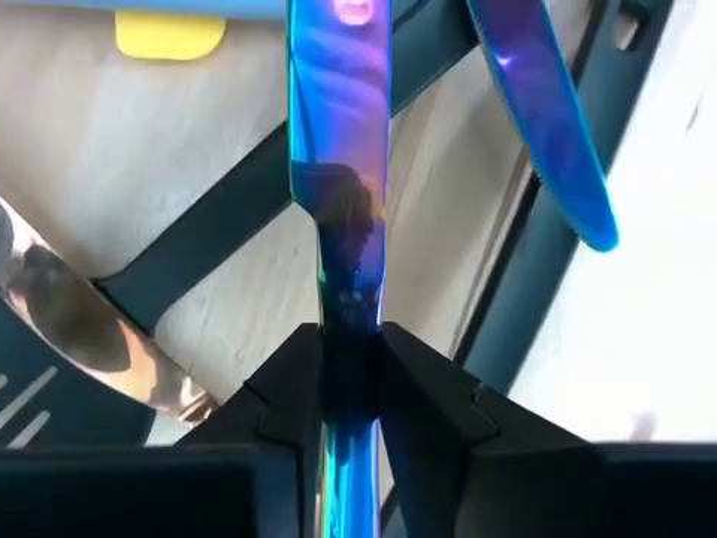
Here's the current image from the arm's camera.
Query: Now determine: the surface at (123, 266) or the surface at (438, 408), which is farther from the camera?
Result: surface at (123, 266)
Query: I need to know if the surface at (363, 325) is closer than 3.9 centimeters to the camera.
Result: no
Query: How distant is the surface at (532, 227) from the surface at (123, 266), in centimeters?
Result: 13.0
